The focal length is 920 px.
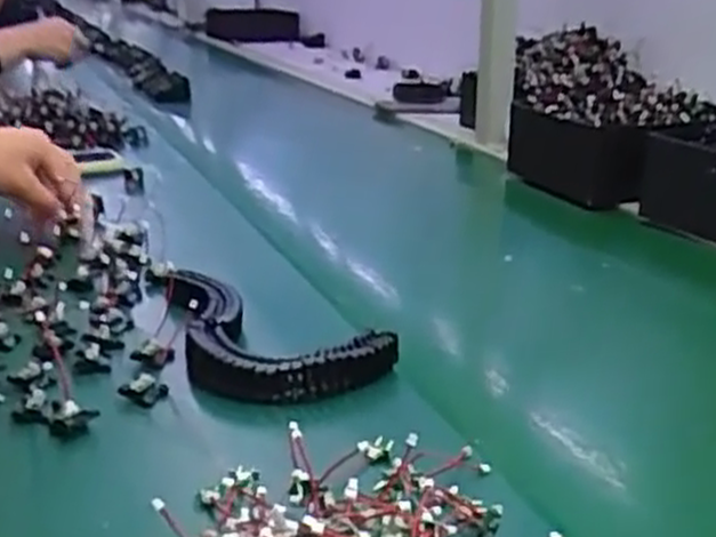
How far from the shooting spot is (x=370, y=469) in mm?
474

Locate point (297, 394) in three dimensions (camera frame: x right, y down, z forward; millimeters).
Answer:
(-36, 76, 552)

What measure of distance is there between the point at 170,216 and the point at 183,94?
55.2 centimetres

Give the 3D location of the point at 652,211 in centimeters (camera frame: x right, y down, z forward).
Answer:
(33.7, -6.5, 103.8)

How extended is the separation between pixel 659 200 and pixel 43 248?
2.127ft

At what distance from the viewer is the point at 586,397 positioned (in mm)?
1146

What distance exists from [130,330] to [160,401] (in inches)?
4.33

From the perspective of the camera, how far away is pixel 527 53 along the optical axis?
1.525m

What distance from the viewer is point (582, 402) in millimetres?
1140

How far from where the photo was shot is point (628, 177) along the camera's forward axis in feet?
3.349

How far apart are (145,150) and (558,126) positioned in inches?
20.94

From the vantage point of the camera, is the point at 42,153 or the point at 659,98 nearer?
the point at 42,153

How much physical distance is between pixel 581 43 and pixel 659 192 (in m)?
0.567

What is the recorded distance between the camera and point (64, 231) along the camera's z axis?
82.4cm

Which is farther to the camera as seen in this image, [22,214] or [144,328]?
[22,214]

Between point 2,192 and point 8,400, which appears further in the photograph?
point 2,192

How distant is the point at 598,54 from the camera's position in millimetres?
1498

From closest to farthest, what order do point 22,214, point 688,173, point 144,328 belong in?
point 144,328, point 22,214, point 688,173

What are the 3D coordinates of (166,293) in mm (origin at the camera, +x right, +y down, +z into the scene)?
(-146, 19, 700)

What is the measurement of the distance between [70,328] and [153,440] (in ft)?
0.476

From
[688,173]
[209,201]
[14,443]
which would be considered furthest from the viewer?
[209,201]

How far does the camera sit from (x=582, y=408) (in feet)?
3.722

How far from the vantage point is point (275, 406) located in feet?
1.769
